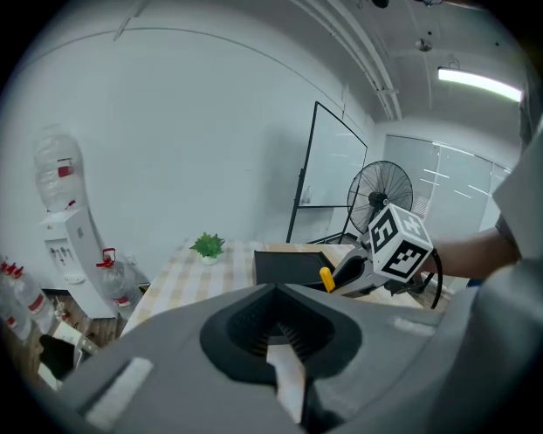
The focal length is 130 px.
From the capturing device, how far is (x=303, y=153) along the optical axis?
4.108 feet

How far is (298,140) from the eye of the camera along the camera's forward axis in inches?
46.15

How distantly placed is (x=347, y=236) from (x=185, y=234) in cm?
293.6

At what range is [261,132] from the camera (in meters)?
0.964

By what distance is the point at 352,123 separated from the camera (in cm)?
152.9

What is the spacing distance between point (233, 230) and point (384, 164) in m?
1.590

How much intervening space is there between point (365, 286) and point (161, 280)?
50.1cm

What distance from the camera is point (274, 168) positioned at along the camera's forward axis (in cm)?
114.7

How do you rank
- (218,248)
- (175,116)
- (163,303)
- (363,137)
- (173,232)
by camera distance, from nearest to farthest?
(163,303) < (218,248) < (175,116) < (173,232) < (363,137)

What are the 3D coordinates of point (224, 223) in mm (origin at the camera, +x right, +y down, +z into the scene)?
(-397, 59, 1083)

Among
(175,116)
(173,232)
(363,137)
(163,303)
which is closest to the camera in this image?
(163,303)

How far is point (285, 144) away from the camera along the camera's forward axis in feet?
3.670

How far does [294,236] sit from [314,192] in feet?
2.205

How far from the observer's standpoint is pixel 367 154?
207.5 cm

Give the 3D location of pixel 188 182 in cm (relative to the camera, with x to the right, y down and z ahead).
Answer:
(-58.0, -24.5, 81.6)

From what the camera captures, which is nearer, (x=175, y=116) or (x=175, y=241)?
(x=175, y=116)

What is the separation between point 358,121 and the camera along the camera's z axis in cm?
159.9

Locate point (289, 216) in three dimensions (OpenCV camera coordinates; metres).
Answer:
(0.198, -0.010, 1.445)

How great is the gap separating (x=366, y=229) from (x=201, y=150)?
164.7cm

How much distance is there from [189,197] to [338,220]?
2.156m

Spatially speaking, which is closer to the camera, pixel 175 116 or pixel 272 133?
pixel 175 116

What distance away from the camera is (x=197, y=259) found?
0.424 metres

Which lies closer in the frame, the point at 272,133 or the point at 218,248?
the point at 218,248
